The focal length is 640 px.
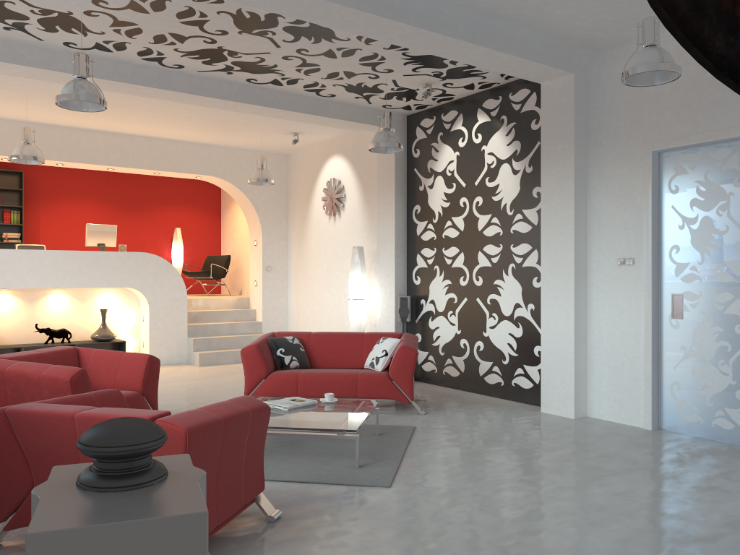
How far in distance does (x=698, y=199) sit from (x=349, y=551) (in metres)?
4.20

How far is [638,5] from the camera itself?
5.06m

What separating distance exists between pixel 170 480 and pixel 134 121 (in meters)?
8.90

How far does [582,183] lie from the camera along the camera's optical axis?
6.19 metres

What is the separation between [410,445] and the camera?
516 centimetres

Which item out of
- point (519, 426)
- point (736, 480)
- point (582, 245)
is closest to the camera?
point (736, 480)

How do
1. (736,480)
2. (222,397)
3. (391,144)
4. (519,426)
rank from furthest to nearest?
(222,397) > (391,144) > (519,426) > (736,480)

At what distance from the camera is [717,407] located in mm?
5312

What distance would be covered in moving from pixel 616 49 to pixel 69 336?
27.1ft

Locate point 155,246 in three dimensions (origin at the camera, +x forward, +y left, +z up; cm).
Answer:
(1284, 429, 62)

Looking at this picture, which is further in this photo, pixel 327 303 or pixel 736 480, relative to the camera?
pixel 327 303

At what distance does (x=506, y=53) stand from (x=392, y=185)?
309cm

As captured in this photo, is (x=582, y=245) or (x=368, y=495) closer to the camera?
(x=368, y=495)

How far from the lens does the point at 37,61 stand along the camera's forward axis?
5964 millimetres

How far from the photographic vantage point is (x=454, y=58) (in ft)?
18.7

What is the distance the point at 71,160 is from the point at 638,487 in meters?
8.40

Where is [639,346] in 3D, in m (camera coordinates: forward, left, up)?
(5.79, -2.44, -0.62)

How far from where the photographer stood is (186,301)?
10.1 m

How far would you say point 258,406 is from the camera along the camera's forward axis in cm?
351

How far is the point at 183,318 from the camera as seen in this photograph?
399 inches

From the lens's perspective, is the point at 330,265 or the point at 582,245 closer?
the point at 582,245

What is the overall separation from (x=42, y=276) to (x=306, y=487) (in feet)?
21.4

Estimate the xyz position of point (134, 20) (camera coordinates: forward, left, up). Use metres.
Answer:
(5.36, 1.97, 2.15)
